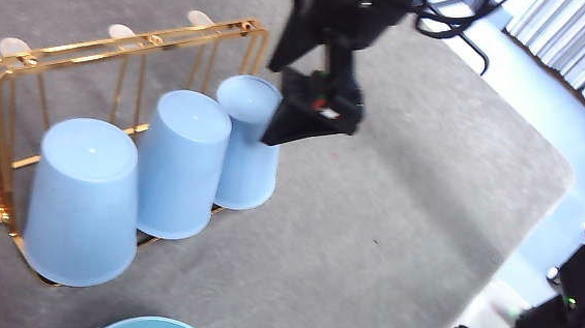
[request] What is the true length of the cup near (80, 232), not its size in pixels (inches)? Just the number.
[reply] 5.0
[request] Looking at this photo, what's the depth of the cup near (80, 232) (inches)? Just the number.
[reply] 12.5
